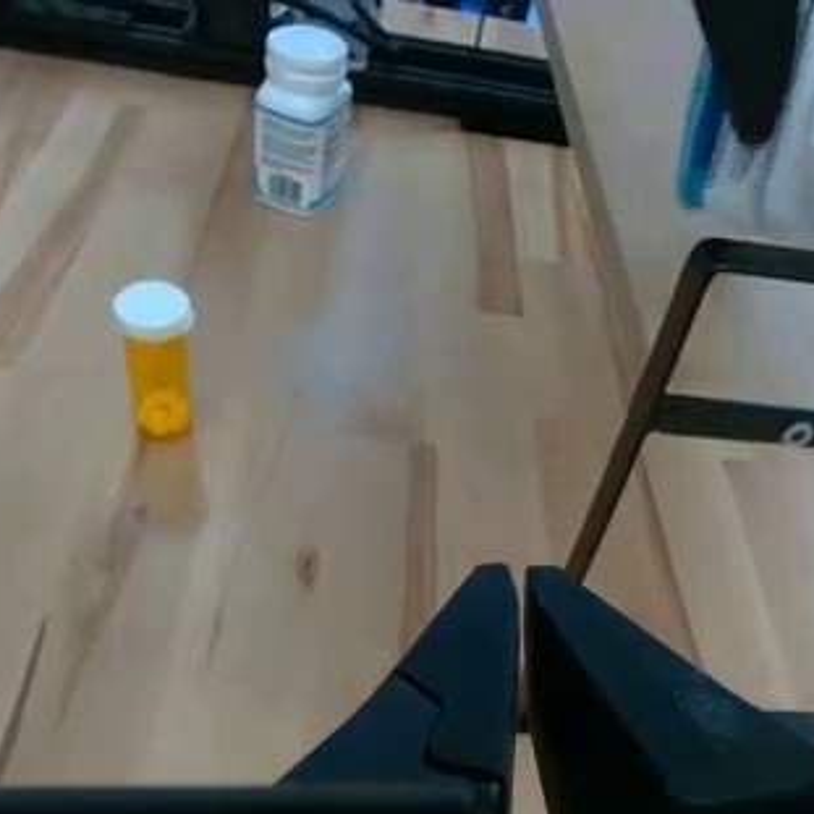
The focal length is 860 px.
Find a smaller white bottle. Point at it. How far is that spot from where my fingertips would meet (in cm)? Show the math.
Where the fingertips would meet: pixel (536, 613), depth ~ 10.9 cm
Smaller white bottle: pixel (299, 145), depth ~ 42.7 cm
Forward = object depth - fingertip depth = 42.7 - 10.9 = 31.8 cm
Right of the fingertips ~ -8.8 cm
Down from the fingertips ~ -18.0 cm
Total distance = sqrt(forward**2 + right**2 + down**2) = sqrt(31.8**2 + (-8.8)**2 + (-18.0)**2) = 37.6 cm
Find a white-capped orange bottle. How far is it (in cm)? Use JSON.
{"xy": [150, 304], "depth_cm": 30.1}
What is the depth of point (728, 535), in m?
0.357
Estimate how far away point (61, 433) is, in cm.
33.3
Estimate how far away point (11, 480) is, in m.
0.314
